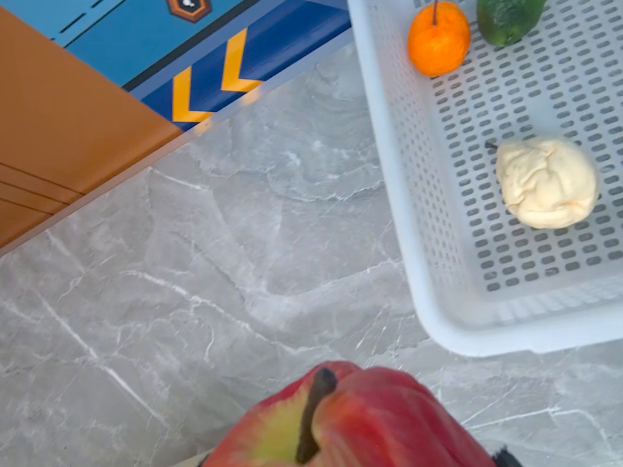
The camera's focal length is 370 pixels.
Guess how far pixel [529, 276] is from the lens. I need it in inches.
11.6 inches

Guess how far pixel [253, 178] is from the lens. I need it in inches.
18.4 inches

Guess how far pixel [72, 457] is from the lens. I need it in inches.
19.4 inches

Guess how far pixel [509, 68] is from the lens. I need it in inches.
13.6 inches

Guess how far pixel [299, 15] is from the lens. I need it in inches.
18.0 inches

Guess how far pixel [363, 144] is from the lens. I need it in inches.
16.1 inches

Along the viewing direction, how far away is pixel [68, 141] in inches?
21.6 inches

